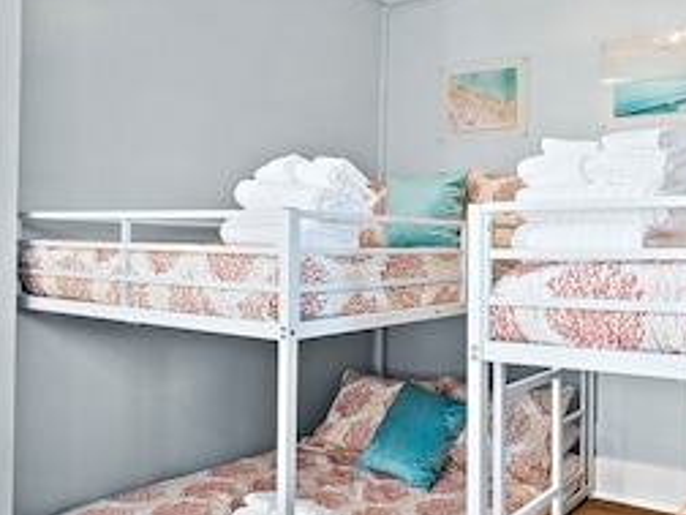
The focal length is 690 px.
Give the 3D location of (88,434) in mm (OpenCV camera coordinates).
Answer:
(-878, 657, 2973)

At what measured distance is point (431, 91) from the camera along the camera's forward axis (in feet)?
12.4

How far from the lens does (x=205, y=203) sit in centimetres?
329

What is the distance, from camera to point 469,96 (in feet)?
11.7

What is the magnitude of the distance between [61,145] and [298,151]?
1056mm

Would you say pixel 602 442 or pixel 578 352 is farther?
pixel 602 442

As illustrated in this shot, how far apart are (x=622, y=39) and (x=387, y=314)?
6.11 ft

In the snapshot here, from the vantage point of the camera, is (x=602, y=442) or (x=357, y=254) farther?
(x=602, y=442)

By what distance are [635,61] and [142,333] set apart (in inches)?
94.4

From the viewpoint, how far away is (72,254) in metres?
2.55

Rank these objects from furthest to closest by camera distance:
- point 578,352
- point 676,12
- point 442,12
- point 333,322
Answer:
1. point 442,12
2. point 676,12
3. point 333,322
4. point 578,352

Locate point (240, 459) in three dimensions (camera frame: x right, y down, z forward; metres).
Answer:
(-0.40, 0.91, 3.42)

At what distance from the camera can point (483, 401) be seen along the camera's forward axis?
1473 mm

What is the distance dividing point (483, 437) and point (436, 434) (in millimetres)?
1586

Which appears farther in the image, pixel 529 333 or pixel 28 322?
pixel 28 322

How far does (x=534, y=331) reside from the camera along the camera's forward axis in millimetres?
1390

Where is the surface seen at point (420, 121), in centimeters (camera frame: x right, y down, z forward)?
(46, -76, 384)

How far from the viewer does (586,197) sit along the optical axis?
1.43m

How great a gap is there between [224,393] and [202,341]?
270mm

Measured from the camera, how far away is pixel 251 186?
2183 mm

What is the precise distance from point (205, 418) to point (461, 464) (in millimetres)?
1124

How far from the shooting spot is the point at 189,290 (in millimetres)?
2157

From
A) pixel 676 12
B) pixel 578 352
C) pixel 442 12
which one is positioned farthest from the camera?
pixel 442 12
